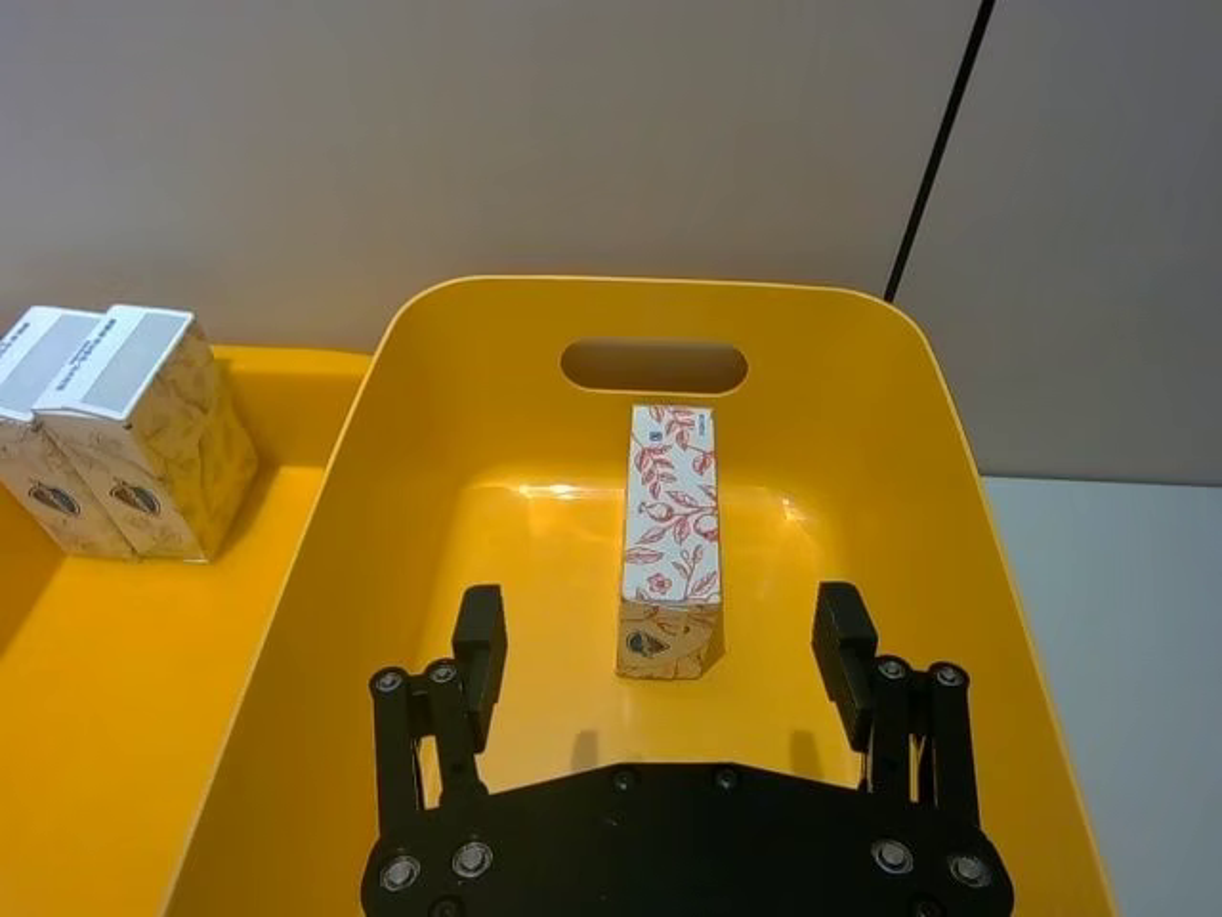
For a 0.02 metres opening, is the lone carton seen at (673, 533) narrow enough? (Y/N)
N

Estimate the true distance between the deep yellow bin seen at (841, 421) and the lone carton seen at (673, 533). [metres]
0.102 metres

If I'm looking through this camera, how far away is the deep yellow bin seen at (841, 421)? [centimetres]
33.1 centimetres

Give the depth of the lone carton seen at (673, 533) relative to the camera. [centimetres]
28.3 centimetres

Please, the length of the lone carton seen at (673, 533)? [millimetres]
115 millimetres

